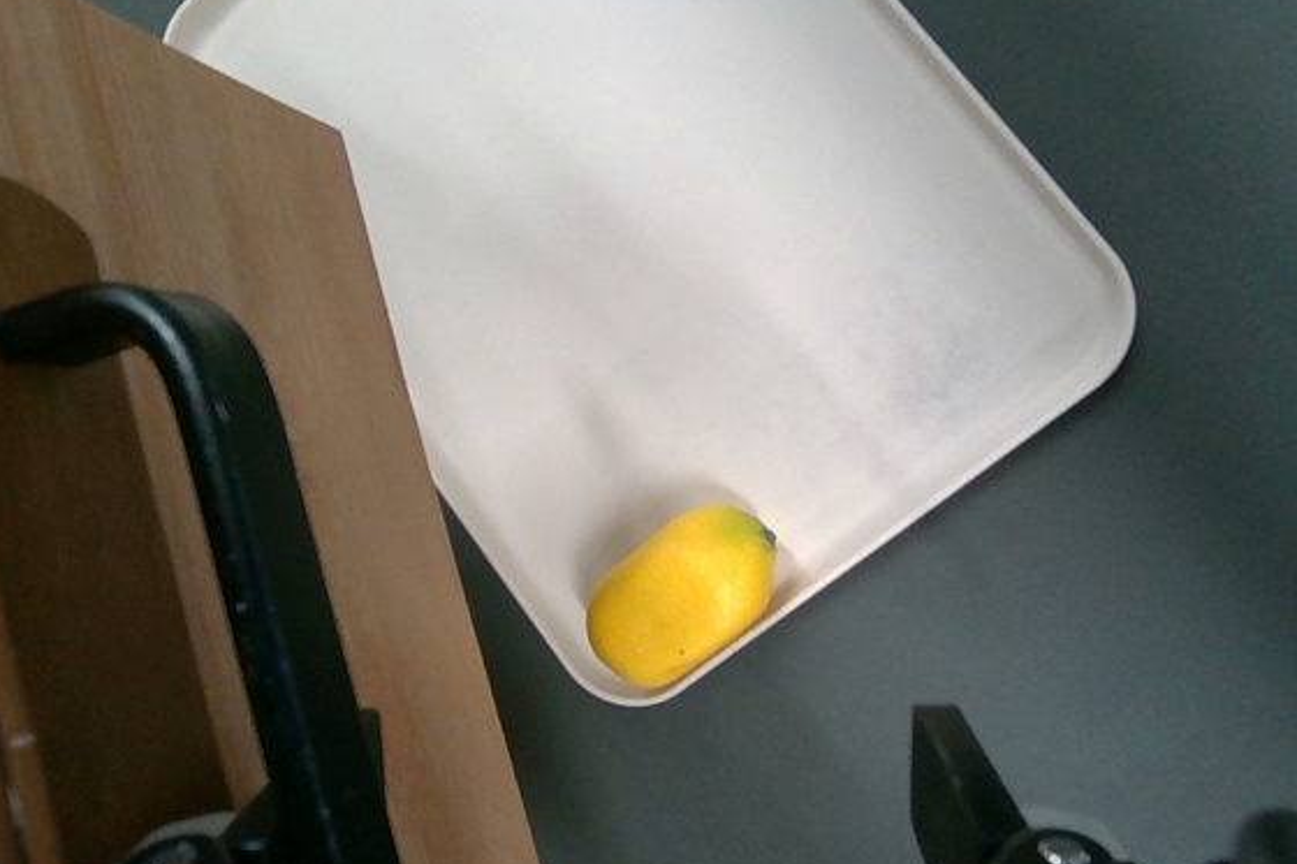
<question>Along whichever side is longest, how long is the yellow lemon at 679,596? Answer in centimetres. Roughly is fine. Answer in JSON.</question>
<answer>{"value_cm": 8}</answer>
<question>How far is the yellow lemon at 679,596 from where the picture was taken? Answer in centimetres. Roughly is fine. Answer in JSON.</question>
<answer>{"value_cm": 32}</answer>
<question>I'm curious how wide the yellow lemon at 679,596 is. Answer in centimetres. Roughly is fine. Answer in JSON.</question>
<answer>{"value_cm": 5}</answer>
